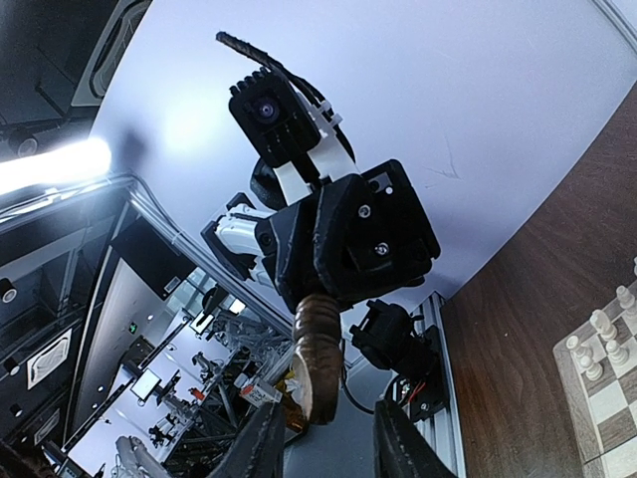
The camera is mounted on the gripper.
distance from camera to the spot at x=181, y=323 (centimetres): 385.1
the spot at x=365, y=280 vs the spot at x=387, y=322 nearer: spot at x=365, y=280
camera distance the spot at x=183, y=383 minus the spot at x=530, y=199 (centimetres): 295.5
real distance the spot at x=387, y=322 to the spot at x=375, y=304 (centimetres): 3.2
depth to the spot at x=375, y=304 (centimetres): 48.1
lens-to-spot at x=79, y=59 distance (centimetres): 146.3
